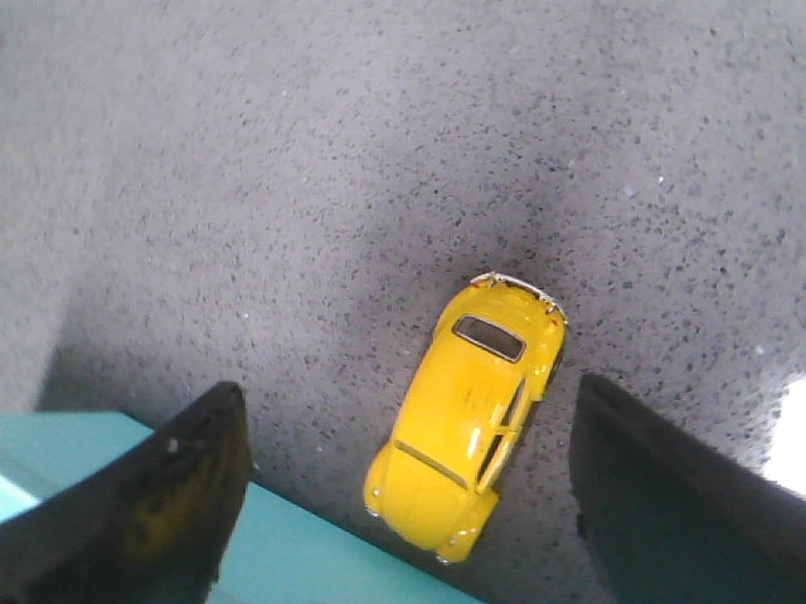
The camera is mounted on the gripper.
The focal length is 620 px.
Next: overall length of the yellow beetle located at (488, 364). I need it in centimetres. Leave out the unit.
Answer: 10.5
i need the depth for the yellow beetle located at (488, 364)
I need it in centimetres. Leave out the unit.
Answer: 21.3
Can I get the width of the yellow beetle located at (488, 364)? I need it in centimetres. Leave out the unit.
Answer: 4.3
